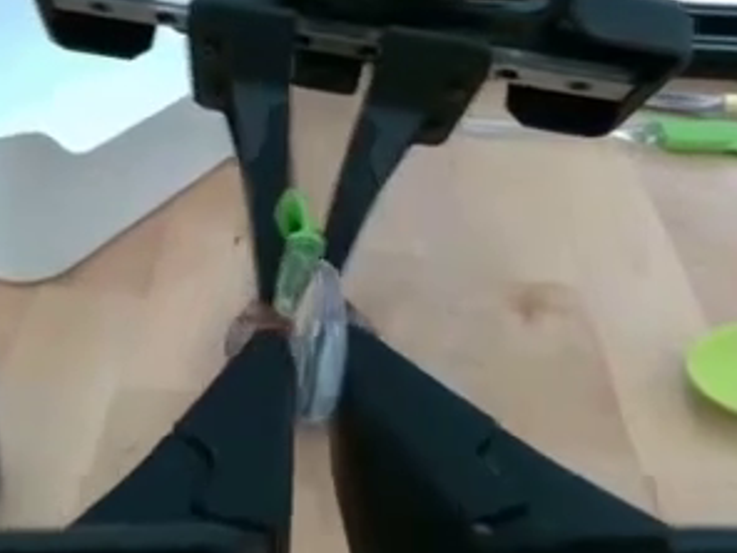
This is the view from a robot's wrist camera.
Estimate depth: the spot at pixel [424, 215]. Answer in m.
about 0.399 metres
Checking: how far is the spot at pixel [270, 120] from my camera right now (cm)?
about 21.1 centimetres
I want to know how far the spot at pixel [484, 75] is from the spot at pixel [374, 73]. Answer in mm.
about 29 millimetres
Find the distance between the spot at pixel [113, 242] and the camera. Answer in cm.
about 36.1 centimetres
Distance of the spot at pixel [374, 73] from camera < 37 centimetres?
yes
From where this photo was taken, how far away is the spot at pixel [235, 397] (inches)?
about 3.3 inches
